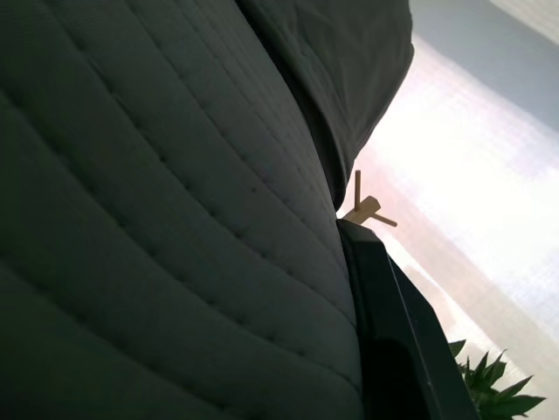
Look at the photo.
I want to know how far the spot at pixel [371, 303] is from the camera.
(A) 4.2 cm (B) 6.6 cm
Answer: B
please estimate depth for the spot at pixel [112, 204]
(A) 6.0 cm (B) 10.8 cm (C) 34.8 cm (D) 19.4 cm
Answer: A
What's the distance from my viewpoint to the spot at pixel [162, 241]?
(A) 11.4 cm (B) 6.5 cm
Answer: B
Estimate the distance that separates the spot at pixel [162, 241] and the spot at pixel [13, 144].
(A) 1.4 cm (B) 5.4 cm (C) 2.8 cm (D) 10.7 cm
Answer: C
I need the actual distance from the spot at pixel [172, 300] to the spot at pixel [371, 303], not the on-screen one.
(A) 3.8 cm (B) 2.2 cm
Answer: A
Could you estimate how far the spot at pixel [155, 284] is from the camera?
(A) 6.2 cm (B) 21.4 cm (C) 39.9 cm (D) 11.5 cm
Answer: A
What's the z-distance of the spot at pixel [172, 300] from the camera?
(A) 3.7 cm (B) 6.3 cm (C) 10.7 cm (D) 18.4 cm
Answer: B
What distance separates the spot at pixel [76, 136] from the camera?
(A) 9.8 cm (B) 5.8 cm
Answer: B
